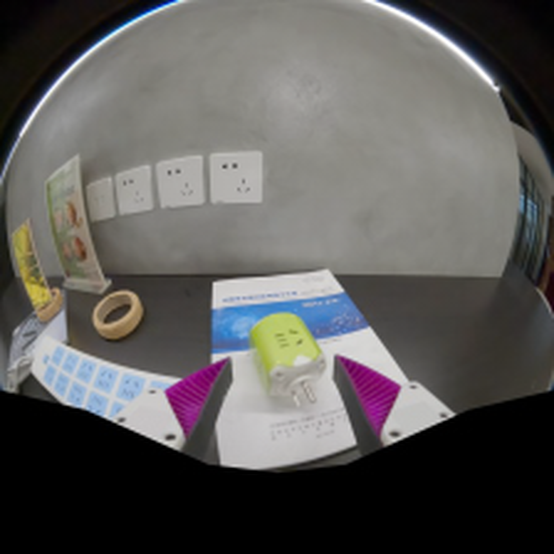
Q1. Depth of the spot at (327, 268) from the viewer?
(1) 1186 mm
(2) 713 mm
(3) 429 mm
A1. 3

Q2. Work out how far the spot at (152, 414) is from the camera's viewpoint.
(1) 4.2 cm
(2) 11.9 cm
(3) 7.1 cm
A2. 3

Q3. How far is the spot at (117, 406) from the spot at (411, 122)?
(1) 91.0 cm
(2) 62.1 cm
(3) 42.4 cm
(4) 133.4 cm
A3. 2

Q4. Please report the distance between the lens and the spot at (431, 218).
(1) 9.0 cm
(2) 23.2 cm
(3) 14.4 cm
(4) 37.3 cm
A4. 4

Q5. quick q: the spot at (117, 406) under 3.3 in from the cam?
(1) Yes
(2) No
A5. 2

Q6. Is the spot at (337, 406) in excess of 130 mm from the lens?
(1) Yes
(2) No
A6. 1

